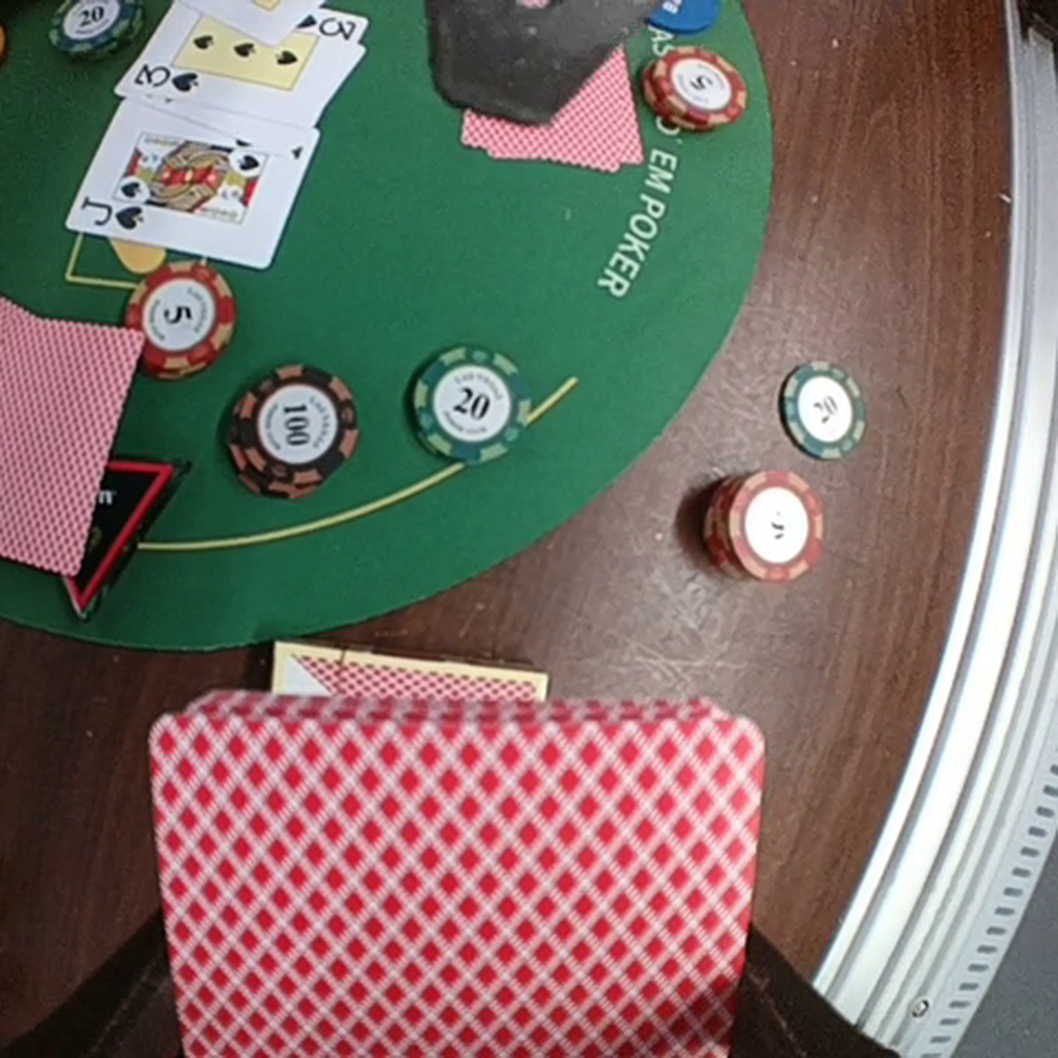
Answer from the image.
Can I get the width of the green chip located at <470, 397>, in m? 0.040
